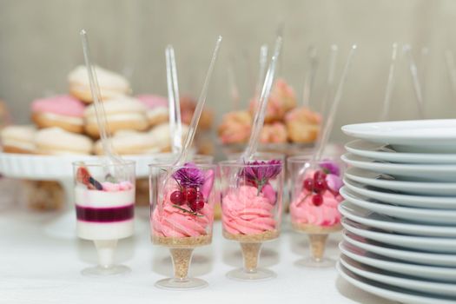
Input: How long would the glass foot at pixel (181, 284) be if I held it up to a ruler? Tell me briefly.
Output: Approximately 39 mm.
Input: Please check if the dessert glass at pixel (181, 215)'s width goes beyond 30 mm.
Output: yes
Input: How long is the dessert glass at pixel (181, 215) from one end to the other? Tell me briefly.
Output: Probably 92 mm.
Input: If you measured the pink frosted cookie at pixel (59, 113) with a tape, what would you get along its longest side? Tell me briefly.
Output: 48 mm or so.
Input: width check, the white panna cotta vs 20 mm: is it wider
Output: yes
